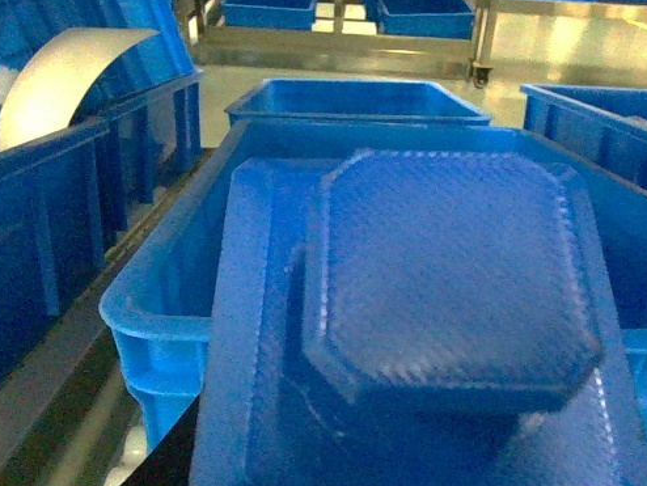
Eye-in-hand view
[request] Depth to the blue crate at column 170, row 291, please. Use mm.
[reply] 252 millimeters, roughly.
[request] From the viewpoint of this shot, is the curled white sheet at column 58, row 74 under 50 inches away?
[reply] yes
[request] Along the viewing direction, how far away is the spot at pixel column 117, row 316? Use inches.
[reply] The camera is 7.5 inches from the spot at pixel column 117, row 316.
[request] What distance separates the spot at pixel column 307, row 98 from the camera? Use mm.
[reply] Maybe 1006 millimeters.
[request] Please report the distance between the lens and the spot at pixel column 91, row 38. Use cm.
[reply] The camera is 54.7 centimeters from the spot at pixel column 91, row 38.
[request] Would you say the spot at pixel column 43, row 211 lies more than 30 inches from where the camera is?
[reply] no
